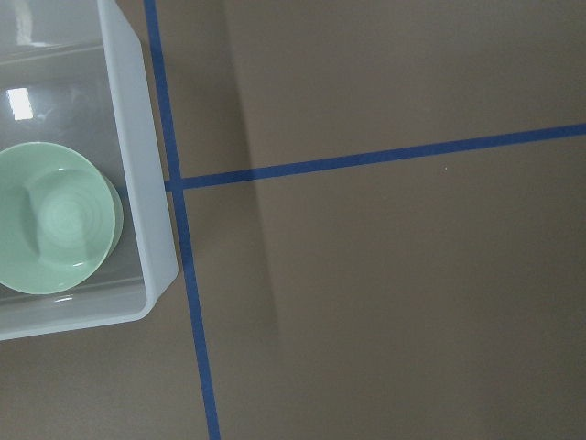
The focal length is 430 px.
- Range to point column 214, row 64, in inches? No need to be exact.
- 15 in
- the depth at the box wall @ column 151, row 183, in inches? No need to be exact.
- 13 in
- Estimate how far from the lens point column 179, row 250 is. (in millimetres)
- 380 mm
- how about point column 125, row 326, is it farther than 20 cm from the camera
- yes
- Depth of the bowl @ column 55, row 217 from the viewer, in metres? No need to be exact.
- 0.38 m
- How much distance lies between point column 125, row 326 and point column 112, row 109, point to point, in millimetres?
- 193 mm
